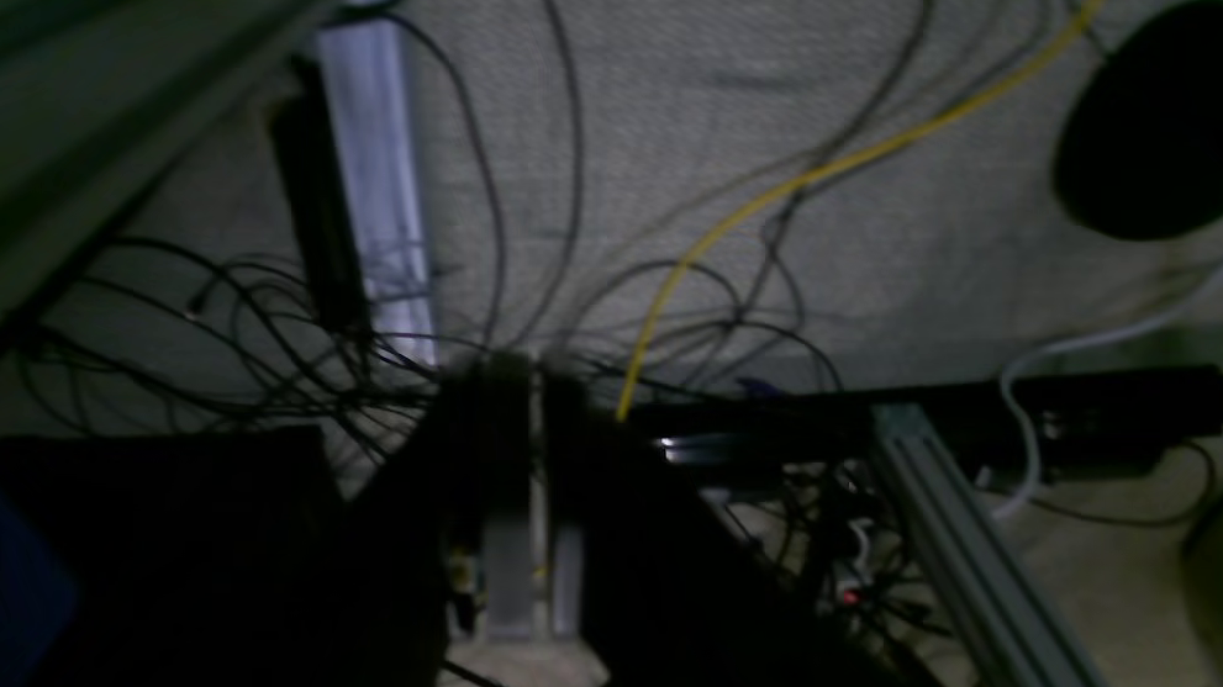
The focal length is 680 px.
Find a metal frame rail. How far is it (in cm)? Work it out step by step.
Location: (985, 582)
Edges: (983, 676), (1064, 626)
Size in the image = √((1064 − 983)² + (676 − 626)²) = 95 px
Real size ≈ 7.4 cm
Depth = focal length × real size / size in the image = 680 × 7.4 / 95 = 53.0 cm
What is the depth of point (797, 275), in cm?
62.8
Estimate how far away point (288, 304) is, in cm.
64.5
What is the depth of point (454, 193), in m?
0.566
